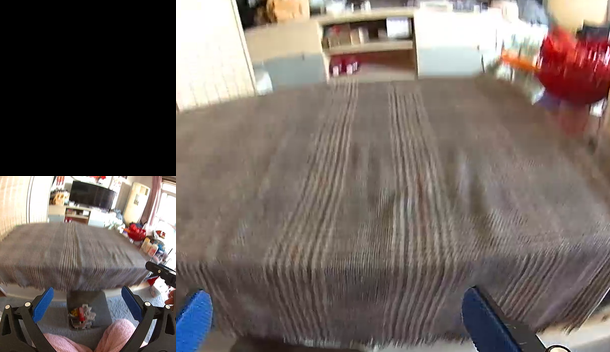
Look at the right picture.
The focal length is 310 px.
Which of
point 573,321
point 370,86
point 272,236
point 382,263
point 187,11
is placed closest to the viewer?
point 382,263

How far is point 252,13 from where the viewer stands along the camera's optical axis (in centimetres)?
158.0

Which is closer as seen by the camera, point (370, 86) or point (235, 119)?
point (235, 119)

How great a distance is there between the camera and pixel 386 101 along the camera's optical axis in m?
0.577

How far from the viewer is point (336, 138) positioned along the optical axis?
1.526 feet

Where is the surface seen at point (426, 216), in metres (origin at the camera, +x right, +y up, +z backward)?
(0.035, -0.041, -0.317)

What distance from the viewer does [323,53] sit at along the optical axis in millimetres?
1594

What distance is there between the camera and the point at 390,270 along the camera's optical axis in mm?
268

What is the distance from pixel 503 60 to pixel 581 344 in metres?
0.612

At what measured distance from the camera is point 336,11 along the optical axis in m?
1.524

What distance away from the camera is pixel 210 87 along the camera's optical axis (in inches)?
37.69

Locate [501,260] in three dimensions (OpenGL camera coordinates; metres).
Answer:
(0.104, -0.076, -0.270)

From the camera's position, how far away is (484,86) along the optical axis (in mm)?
639

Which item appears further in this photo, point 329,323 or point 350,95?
point 350,95

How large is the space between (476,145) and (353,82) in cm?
37.0

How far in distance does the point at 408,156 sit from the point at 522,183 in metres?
0.152

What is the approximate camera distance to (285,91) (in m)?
0.676

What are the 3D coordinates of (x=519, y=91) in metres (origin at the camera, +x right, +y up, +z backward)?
(0.273, 0.179, -0.607)

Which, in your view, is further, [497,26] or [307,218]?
[497,26]

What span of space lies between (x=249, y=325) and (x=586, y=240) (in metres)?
0.407

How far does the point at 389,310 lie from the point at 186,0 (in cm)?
110.5

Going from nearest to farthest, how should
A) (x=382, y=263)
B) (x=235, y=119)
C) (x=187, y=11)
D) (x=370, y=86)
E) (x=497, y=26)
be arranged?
(x=382, y=263), (x=235, y=119), (x=370, y=86), (x=187, y=11), (x=497, y=26)

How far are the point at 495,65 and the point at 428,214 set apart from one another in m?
1.558
